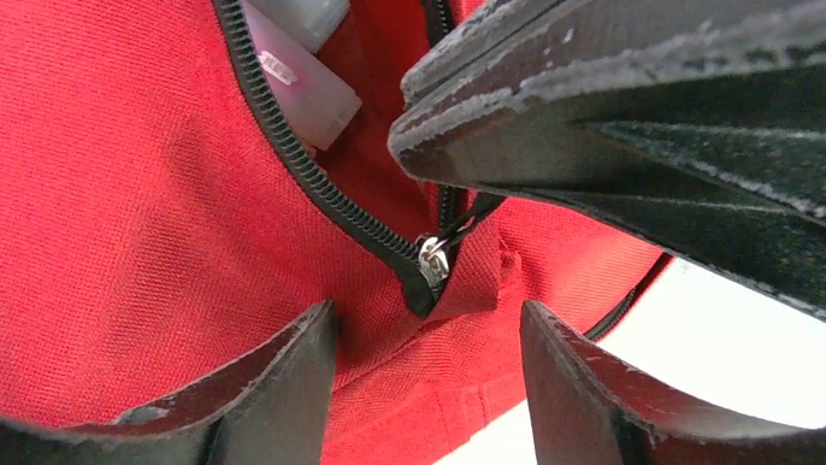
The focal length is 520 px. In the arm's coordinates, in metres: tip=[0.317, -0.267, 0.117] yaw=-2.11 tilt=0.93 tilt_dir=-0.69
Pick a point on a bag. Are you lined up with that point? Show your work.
Bag: pixel (139, 227)
Where the gripper would land if lowered straight down: (428, 314)
Offset right in the image ≈ -0.077 m
Offset up in the image ≈ 0.025 m
Image right, in the arm's axes = (cos(yaw), sin(yaw)) = (cos(-2.11), sin(-2.11)) = (-0.513, -0.858)
Image up, in the arm's axes = (-sin(yaw), cos(yaw)) = (0.858, -0.513)
Move = offset right × image right + offset up × image up = -0.077 × (-0.513, -0.858) + 0.025 × (0.858, -0.513) = (0.061, 0.053) m
Goal = tip + move = (0.317, -0.267) + (0.061, 0.053) = (0.378, -0.214) m
Length of the move = √(0.061² + 0.053²) = 0.081 m
Lined up (within 0.02 m)? 0.081 ≥ 0.02, so no
